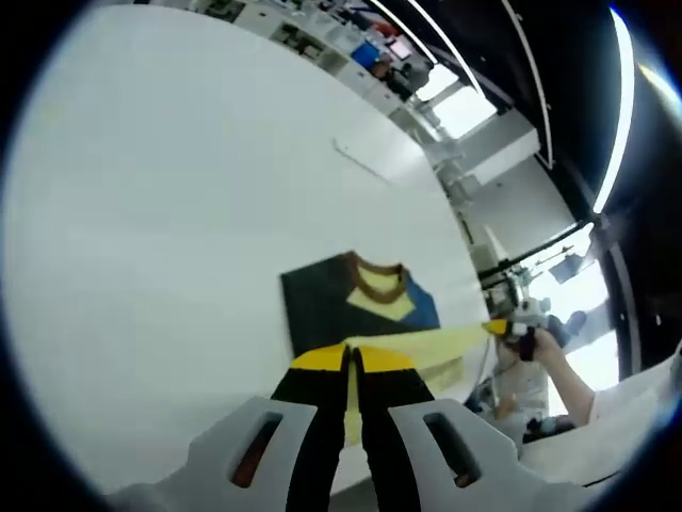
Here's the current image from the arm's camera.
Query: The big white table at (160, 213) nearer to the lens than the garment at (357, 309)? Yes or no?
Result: Yes.
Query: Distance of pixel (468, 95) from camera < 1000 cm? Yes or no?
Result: Yes.
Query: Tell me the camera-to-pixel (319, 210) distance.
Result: 32.8 cm.
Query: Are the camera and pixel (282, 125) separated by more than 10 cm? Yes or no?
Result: Yes.
